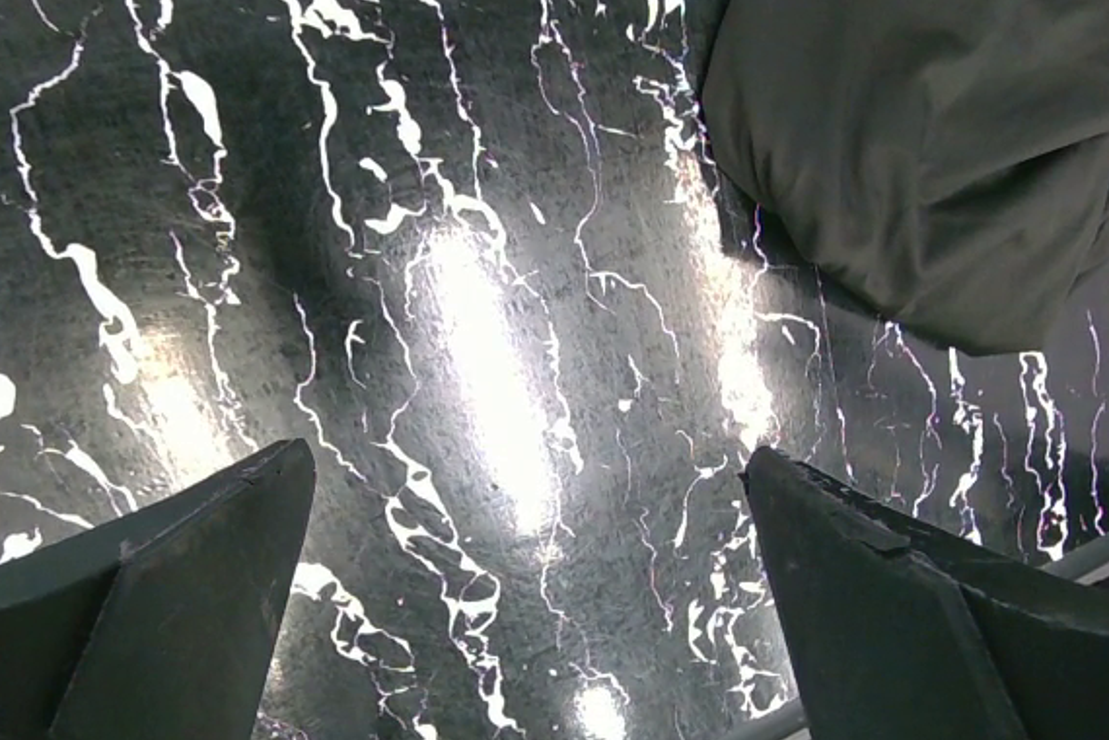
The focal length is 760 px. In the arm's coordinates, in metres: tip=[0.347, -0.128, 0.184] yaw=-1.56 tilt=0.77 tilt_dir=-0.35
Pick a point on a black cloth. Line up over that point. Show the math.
Black cloth: pixel (934, 82)
Going straight down, the gripper lands at: (400, 341)
Error right in the picture ~ 0.220 m
Error up in the picture ~ 0.109 m
Picture right, in the arm's axes = (cos(yaw), sin(yaw)) = (cos(-1.56), sin(-1.56)) = (0.011, -1.000)
Picture up, in the arm's axes = (-sin(yaw), cos(yaw)) = (1.000, 0.011)
Move = error right * picture right + error up * picture up = 0.220 * (0.011, -1.000) + 0.109 * (1.000, 0.011) = (0.111, -0.219) m
New position = tip + move = (0.347, -0.128) + (0.111, -0.219) = (0.458, -0.347) m
Length of the move = sqrt(0.111**2 + (-0.219)**2) = 0.246 m
Lined up to begin with (within 0.02 m)? 0.246 >= 0.02, so no
